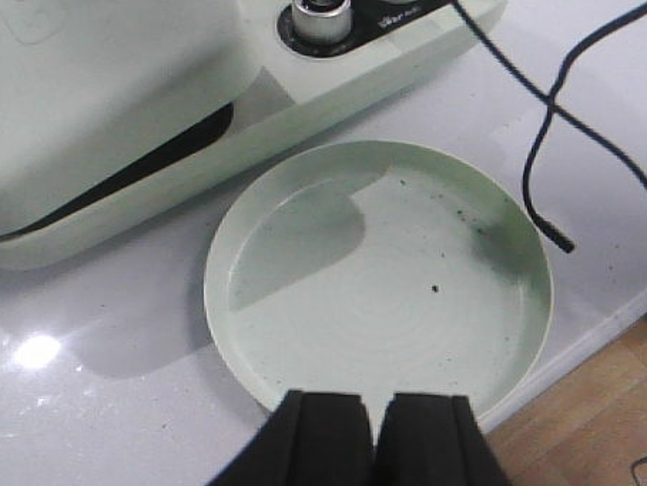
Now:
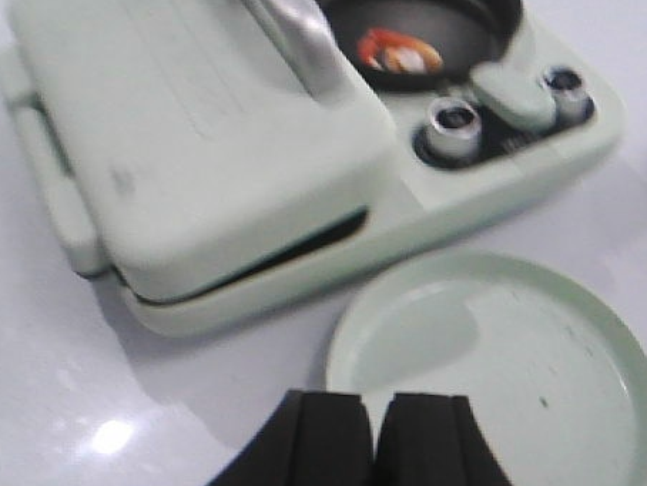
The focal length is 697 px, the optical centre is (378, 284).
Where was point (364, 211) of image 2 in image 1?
[229, 109]
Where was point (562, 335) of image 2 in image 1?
[452, 222]
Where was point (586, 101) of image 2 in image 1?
out of view
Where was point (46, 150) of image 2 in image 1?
out of view
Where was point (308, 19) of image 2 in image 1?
out of view
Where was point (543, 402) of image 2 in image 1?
[434, 288]
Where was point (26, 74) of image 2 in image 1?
out of view
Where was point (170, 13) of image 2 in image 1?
out of view
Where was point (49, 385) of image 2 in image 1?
out of view
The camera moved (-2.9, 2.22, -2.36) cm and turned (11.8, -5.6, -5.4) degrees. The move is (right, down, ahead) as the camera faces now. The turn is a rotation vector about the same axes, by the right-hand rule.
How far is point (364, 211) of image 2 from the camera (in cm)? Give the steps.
Same point in image 1: (229, 109)
Lens distortion: small
Without the rotation = (229, 109) rotated by (-11.8, 5.6, 5.4) degrees = (312, 248)
Disparity in x = 312 − 364 = -52 px
Pixels from centre = 312 − 378 = -66 px
Depth = (focal length × move right − pixels from centre × move ahead) ÷ disparity = (697 × (-2.9) − (-66) × (-2.36)) ÷ (-52) = (-2021.3 − 155.76) ÷ (-52) = -2177.06 ÷ (-52) = 41.9 cm
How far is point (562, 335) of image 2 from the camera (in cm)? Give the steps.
Same point in image 1: (452, 222)
Lens distortion: small
Without the rotation = (452, 222) rotated by (-11.8, 5.6, 5.4) degrees = (521, 377)
Disparity in y = 377 − 335 = 42 px
Pixels from centre = 377 − 284 = 93 px
Depth = (focal length × move down − pixels from centre × move ahead) ÷ disparity = (697 × 2.22 − 93 × (-2.36)) ÷ 42 = (1547.34 − (-219.48)) ÷ 42 = 1766.82 ÷ 42 = 42.1 cm
